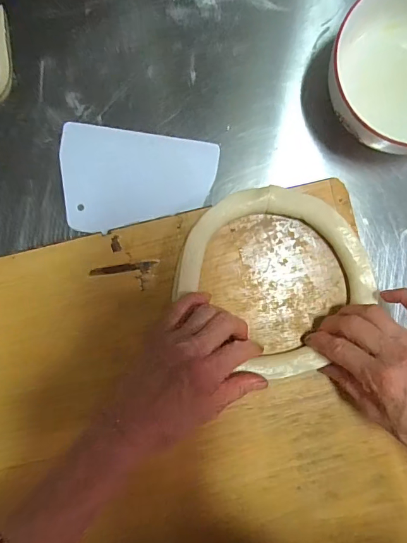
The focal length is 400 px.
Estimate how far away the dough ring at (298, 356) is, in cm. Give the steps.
Opposite edges: (196, 222), (327, 364)
Real size ≈ 17.6 cm
Size in the image = √((327 - 196)² + (364 - 222)²) = 193 px
Depth = focal length × real size / size in the image = 400 × 17.6 / 193 = 36.5 cm
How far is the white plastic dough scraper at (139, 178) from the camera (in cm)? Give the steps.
Opposite edges: (59, 167), (218, 167)
Real size ≈ 15.3 cm
Size in the image = 218 - 59 = 159 px
Depth = focal length × real size / size in the image = 400 × 15.3 / 159 = 38.5 cm
